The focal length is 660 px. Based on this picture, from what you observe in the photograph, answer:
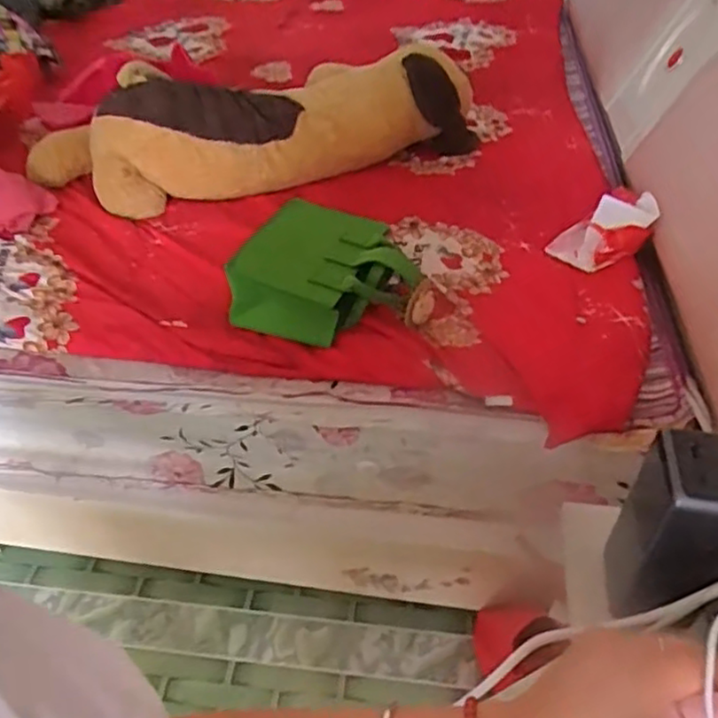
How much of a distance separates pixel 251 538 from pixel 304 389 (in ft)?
0.99

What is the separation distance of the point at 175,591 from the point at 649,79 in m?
1.42

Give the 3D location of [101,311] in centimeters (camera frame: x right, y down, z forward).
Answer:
(-40.5, -7.5, 104.3)

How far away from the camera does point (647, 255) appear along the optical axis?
1.09 metres

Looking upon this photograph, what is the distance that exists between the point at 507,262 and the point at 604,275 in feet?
0.51

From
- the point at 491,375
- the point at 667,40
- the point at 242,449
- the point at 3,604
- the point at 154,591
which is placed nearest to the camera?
the point at 3,604

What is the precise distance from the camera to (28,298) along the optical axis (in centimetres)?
106.2

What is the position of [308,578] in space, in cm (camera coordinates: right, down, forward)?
(-8.5, 37.4, 113.0)

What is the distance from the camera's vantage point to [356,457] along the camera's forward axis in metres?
0.97

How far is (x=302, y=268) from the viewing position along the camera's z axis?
99.6 cm

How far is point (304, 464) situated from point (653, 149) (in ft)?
2.76

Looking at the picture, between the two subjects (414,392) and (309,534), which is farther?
(309,534)

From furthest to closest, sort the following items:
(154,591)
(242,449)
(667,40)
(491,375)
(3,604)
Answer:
(667,40) → (154,591) → (242,449) → (491,375) → (3,604)

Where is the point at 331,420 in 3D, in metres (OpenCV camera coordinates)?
(-0.038, 0.086, 0.923)

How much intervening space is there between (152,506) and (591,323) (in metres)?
0.74

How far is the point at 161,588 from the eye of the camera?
1.24 metres

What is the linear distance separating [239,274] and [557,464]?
52.0cm

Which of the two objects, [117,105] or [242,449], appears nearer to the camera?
[242,449]

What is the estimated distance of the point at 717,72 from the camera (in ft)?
3.59

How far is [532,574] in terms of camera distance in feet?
3.36

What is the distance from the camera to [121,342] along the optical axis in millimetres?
991

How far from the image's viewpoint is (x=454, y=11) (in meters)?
2.20

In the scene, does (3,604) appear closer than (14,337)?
Yes
